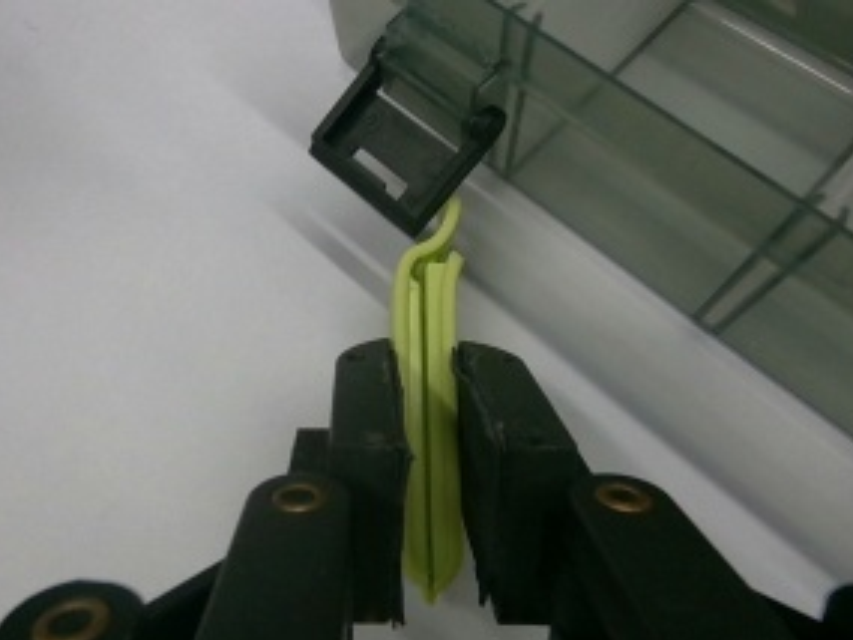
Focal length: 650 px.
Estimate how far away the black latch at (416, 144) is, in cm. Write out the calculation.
True size: about 2.4 cm
Edges: (348, 92), (462, 179)
Apparent size = sqrt((462 - 348)^2 + (179 - 92)^2) = 143 px
Distance = focal length * true size / apparent size = 650 * 2.4 / 143 = 10.9 cm
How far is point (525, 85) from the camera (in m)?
0.098
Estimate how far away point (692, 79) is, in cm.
13.4
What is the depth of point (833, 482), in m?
0.108
